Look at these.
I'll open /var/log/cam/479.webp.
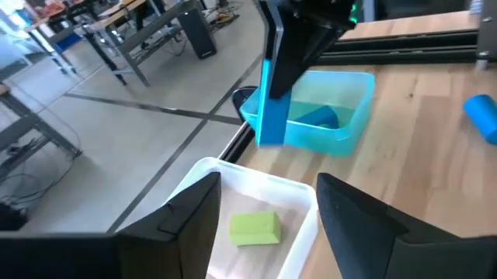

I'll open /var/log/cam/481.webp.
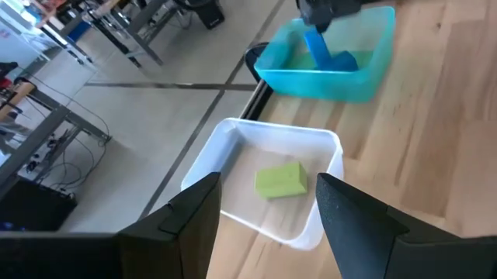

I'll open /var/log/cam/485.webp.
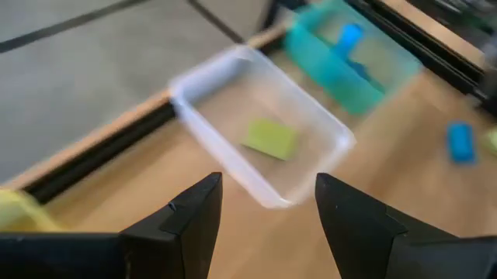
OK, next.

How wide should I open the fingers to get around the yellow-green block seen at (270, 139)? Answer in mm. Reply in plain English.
44 mm
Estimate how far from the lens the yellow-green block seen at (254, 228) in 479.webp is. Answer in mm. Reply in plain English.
Around 306 mm.
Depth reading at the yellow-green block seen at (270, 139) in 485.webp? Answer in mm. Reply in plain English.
Around 316 mm.
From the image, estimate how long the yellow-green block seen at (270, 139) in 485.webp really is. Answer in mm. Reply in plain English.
63 mm, roughly.
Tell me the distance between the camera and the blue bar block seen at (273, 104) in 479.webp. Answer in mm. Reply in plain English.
The blue bar block seen at (273, 104) in 479.webp sits about 191 mm away.
